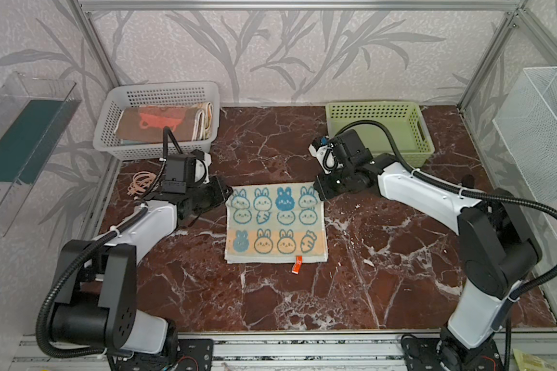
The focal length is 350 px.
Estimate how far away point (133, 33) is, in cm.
106.0
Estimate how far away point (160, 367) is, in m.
0.69
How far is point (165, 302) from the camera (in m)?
0.84
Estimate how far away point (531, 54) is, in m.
0.97
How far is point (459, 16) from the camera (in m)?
1.04
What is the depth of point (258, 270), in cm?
88.7
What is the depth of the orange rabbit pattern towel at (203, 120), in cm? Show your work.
Edges: (201, 139), (205, 102)
Actual size ≈ 12.3 cm
Size in pixels = √((205 − 201)² + (139 − 102)²) = 37 px
Depth = focal length × actual size / size in pixels = 350 × 12.3 / 37 = 116.4 cm
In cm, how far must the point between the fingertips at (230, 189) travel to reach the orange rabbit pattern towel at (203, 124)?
26.9
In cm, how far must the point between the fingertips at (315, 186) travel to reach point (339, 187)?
13.2
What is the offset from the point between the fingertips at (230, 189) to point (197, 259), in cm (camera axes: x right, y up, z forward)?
-7.9, -17.3, -2.8
